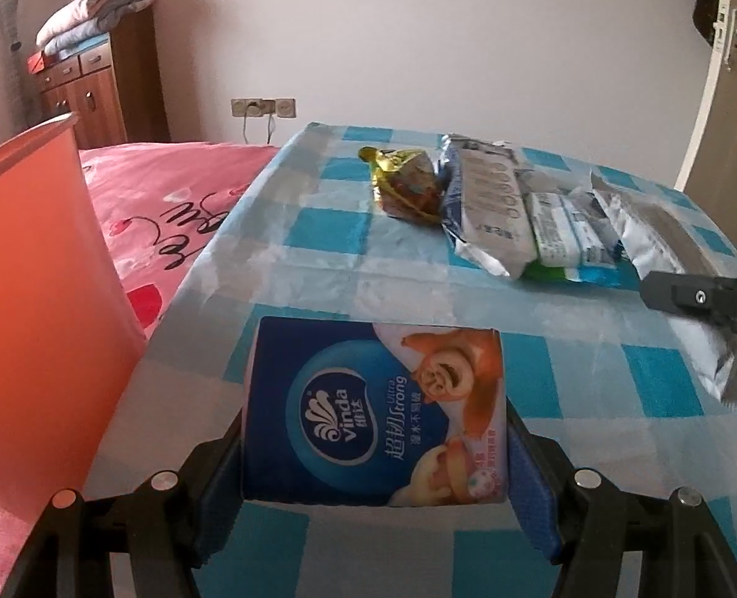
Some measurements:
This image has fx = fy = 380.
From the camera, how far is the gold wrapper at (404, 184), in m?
The depth is 0.256 meters.
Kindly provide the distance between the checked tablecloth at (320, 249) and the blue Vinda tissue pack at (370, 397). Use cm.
17.4 centimeters or so.
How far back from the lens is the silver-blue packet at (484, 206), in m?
It's 0.244 meters away.
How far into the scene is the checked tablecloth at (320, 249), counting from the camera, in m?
Depth: 0.252 meters.
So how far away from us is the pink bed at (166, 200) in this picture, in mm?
542 millimeters or so.
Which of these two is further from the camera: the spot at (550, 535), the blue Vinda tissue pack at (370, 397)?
Probably the blue Vinda tissue pack at (370, 397).
